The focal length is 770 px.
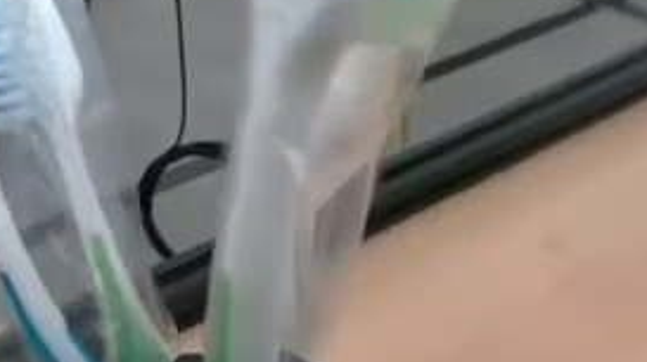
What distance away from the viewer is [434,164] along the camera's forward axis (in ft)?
1.151

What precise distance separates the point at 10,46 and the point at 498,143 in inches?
11.12

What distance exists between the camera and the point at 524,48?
2.421m

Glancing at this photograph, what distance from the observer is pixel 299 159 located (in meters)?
0.085

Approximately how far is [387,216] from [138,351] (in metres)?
0.221

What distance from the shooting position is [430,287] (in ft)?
1.015

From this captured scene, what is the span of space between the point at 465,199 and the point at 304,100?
11.07 inches

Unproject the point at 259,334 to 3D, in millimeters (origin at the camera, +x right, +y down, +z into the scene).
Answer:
(-7, 17, 86)

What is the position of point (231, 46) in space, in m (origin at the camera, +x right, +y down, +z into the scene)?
(-0.288, -0.409, 2.369)

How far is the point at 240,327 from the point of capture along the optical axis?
0.087 m

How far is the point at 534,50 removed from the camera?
2407 mm

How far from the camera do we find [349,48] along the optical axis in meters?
0.084

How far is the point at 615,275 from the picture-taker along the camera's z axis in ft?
1.056

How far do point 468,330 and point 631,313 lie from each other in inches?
2.39

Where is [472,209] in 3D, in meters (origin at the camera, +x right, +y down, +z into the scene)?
(0.062, 0.013, 0.352)

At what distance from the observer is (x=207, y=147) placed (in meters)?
1.433

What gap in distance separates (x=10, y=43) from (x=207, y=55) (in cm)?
224.9
